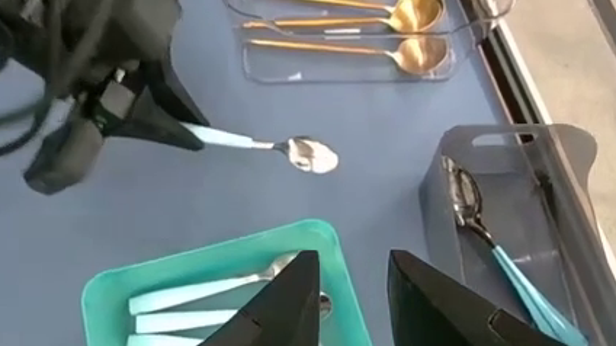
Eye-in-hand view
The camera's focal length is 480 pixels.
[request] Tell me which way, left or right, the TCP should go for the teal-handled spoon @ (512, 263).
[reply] right
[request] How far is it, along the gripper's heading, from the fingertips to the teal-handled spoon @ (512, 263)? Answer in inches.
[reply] approximately 10.5 inches
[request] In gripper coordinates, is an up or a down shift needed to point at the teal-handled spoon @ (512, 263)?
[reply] down
